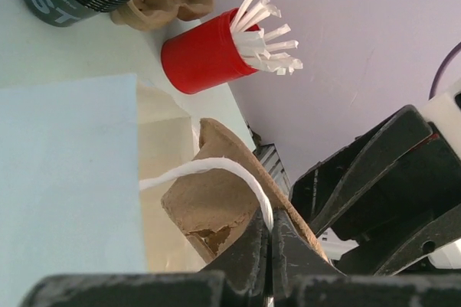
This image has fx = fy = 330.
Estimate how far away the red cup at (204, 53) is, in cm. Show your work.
Actual size ≈ 9.8 cm
Opposite edges: (196, 27), (215, 85)
Size in the image = √((215 − 196)² + (85 − 27)²) = 61 px
Depth = focal length × actual size ÷ size in the image = 330 × 9.8 ÷ 61 = 53.0 cm
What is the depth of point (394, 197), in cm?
21.9
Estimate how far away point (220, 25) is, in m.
0.514
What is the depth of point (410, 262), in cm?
19.9
